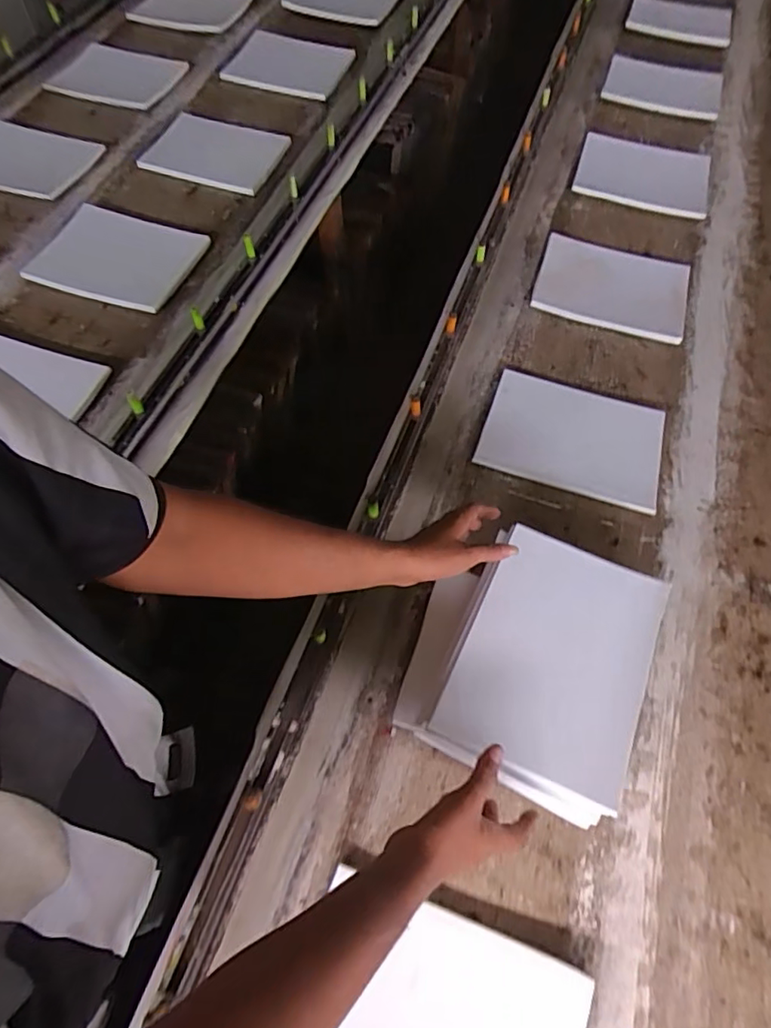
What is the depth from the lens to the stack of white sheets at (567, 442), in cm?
88.8
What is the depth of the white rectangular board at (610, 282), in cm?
106.2
